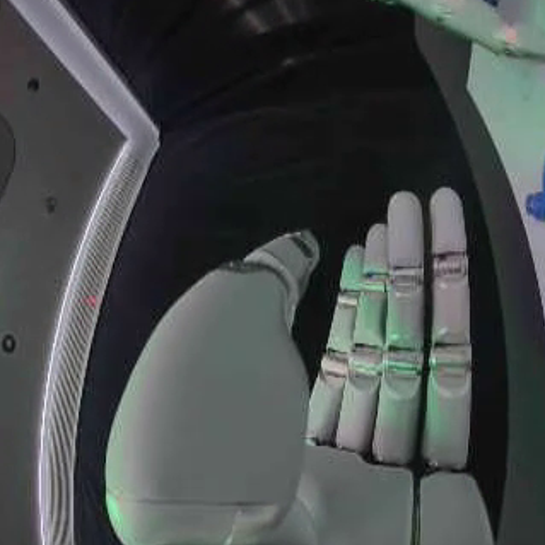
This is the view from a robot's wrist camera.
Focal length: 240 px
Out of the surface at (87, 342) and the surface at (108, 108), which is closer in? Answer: surface at (87, 342)
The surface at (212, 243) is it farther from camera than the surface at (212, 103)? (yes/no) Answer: No.
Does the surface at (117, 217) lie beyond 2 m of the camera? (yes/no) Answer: No.
